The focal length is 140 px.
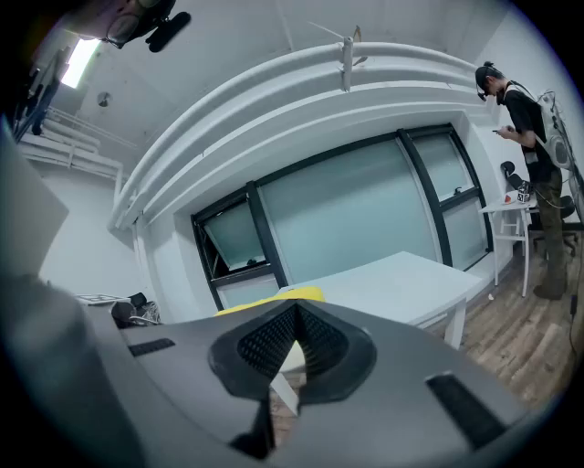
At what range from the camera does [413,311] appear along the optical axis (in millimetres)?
268

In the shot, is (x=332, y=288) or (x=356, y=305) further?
(x=332, y=288)

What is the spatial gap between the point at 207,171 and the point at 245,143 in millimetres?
435

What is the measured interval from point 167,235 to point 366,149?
2217 millimetres

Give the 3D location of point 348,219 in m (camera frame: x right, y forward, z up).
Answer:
(0.458, 1.132, 0.101)

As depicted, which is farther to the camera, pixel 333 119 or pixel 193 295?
pixel 193 295

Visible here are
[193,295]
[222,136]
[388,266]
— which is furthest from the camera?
[193,295]

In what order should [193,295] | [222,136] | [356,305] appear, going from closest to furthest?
[356,305] < [222,136] < [193,295]

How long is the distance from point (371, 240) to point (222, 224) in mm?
1552

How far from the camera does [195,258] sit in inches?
52.22

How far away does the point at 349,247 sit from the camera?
1134mm

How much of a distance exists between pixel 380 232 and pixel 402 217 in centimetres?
25.0

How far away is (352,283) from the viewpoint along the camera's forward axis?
604 millimetres

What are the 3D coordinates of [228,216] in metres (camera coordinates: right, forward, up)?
(-0.734, 1.453, 0.173)

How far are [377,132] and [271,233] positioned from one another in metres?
1.336

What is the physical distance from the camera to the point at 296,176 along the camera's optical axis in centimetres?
123.2

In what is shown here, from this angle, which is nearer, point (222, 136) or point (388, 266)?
point (388, 266)

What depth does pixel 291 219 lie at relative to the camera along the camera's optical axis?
1.245m

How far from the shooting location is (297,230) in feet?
4.043

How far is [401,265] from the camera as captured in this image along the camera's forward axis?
1.850ft

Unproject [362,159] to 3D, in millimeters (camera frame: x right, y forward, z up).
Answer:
(617, 1093, 652)

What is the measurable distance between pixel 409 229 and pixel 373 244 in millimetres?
360

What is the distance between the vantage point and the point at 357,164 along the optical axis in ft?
3.627
